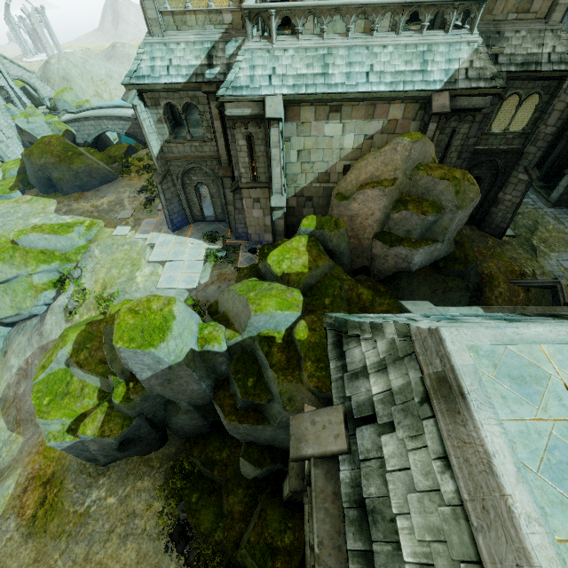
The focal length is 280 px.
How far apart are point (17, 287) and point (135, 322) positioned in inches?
632

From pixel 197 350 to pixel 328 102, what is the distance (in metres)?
11.5

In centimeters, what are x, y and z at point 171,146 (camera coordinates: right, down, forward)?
(-632, -772, 1600)

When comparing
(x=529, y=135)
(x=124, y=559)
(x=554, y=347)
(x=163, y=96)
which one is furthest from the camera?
(x=529, y=135)

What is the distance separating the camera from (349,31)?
11273mm

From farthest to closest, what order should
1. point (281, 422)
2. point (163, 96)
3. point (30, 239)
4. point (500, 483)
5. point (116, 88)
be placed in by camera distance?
point (116, 88) > point (30, 239) > point (163, 96) > point (281, 422) > point (500, 483)

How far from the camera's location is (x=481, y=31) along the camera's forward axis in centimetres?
1279

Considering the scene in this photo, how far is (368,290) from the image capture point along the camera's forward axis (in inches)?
455

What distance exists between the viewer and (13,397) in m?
18.5

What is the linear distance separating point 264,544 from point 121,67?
298ft

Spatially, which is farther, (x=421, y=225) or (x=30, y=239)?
(x=30, y=239)

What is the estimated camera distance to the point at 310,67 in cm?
1168

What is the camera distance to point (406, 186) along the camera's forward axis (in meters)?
12.2

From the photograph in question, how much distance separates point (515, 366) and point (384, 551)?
274 centimetres

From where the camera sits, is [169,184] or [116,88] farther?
[116,88]

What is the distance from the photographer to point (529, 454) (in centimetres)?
295

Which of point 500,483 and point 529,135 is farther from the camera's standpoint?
point 529,135

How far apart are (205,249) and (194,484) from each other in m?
12.5

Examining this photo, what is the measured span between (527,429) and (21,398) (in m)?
25.5

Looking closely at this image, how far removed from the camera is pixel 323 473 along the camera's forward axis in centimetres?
441

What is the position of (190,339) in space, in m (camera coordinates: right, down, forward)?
(-3.14, 1.86, 9.54)

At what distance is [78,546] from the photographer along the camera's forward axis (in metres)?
11.8

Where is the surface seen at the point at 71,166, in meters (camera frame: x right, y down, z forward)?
(-17.51, -9.69, 23.39)
